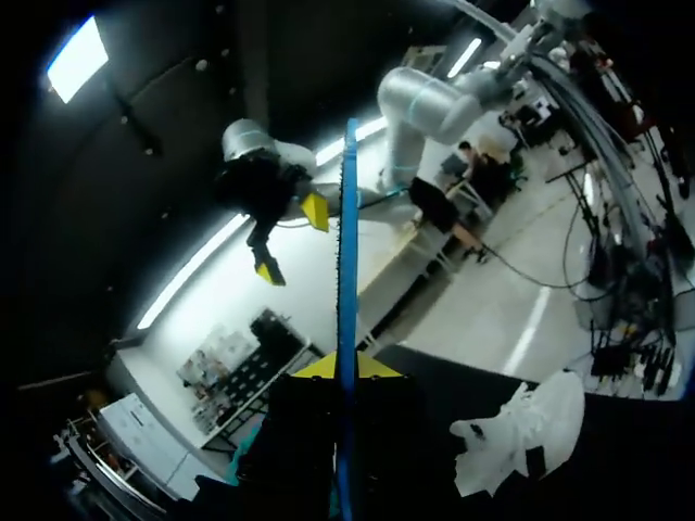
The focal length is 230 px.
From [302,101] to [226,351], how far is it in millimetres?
3642

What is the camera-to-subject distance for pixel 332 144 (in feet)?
9.784

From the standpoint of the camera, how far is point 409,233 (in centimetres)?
315.9

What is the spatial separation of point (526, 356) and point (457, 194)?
344.1 cm

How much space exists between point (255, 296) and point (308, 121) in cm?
282.2

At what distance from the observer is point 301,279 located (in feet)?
10.030

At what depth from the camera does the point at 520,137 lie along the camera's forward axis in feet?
12.097

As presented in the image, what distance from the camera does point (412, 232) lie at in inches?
121.35

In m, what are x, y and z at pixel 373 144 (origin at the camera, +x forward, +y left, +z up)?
(3.722, -0.446, 2.193)

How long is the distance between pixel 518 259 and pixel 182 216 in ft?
13.628

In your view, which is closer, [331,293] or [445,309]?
[445,309]

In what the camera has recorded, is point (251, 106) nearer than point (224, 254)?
Yes

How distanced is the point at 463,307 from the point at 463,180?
2414 millimetres

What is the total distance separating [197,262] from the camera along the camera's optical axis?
8.243 feet

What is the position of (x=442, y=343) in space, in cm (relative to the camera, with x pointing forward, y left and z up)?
(186.4, -84.8, -69.6)

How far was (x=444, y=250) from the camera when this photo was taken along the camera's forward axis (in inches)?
144.03

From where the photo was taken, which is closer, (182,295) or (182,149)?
(182,149)

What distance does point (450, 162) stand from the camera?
12.505 feet

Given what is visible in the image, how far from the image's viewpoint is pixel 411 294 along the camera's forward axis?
341.8cm

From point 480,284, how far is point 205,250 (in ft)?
10.606

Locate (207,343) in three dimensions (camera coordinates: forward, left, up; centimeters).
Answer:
(266.4, 197.5, -108.8)
